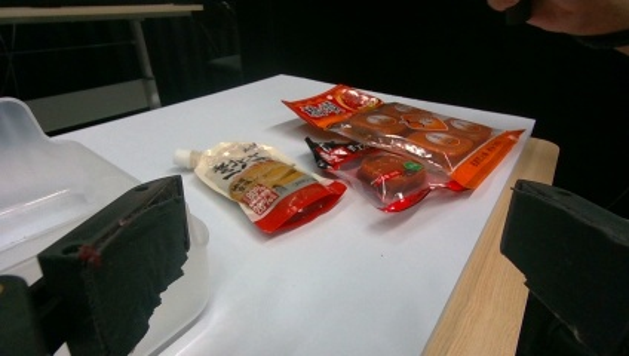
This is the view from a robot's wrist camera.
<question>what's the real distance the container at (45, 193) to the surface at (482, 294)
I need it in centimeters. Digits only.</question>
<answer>36.7</answer>
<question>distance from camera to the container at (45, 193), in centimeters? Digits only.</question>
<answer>28.5</answer>
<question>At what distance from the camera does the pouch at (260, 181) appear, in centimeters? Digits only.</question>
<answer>28.3</answer>
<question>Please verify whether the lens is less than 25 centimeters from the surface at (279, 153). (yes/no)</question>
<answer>No.</answer>
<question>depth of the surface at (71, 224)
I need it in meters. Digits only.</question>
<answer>0.257</answer>
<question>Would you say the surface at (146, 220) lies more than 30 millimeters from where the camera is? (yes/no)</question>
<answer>Yes.</answer>
